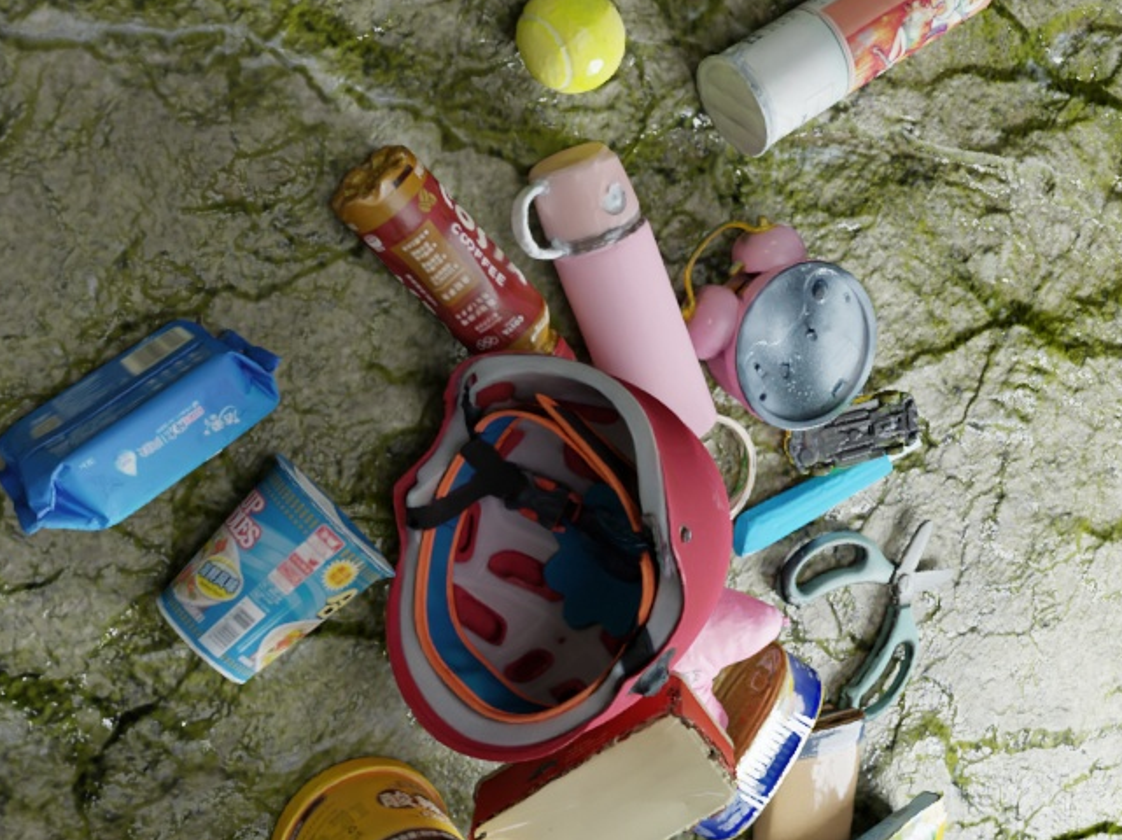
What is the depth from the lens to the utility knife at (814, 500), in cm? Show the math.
Edge pixels: (733, 542), (916, 444)
True span across the view ≈ 15.3 cm
Apparent span = √((916 - 733)² + (542 - 444)²) = 208 px
Focal length ≈ 1610 px
Depth = focal length × true span / apparent span = 1610 × 15.3 / 208 = 118.4 cm
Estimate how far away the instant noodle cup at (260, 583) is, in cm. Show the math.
Edge pixels: (194, 652), (339, 508)
True span across the view ≈ 11.9 cm
Apparent span = √((339 - 194)² + (652 - 508)²) = 204 px
Depth = focal length × true span / apparent span = 1610 × 11.9 / 204 = 93.9 cm
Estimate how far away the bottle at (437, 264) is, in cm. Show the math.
Edge pixels: (371, 152), (572, 358)
True span across the view ≈ 17.4 cm
Apparent span = √((572 - 371)² + (358 - 152)²) = 288 px
Depth = focal length × true span / apparent span = 1610 × 17.4 / 288 = 97.3 cm
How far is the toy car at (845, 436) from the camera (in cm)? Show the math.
Edge pixels: (787, 452), (919, 416)
True span across the view ≈ 10.0 cm
Apparent span = √((919 - 787)² + (452 - 416)²) = 137 px
Depth = focal length × true span / apparent span = 1610 × 10.0 / 137 = 117.5 cm
